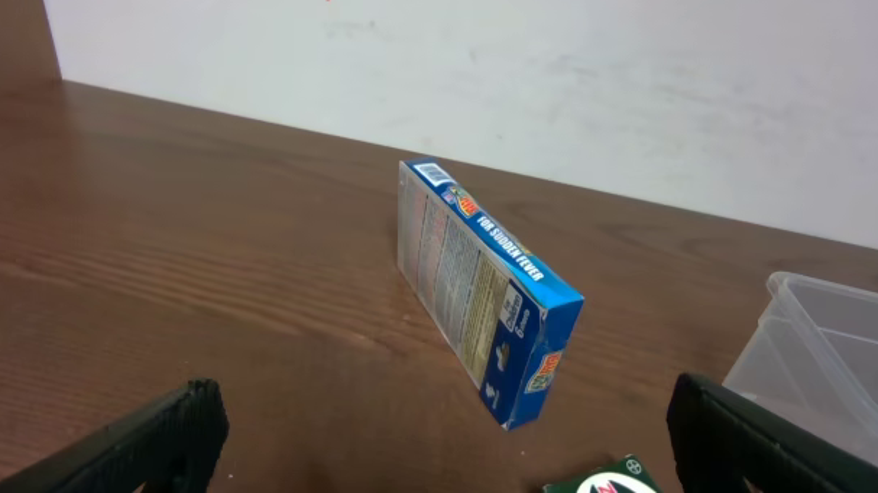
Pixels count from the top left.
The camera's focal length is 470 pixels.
[request] With pixel columns counted from the left edge, is the centre column minus the container near (813, 370)'s column positive or negative?
[reply] Negative.
[request] Stitching this image onto the left end of a panorama, would the container near (813, 370) sit nearer the stitch line than the far edge?
[reply] Yes.
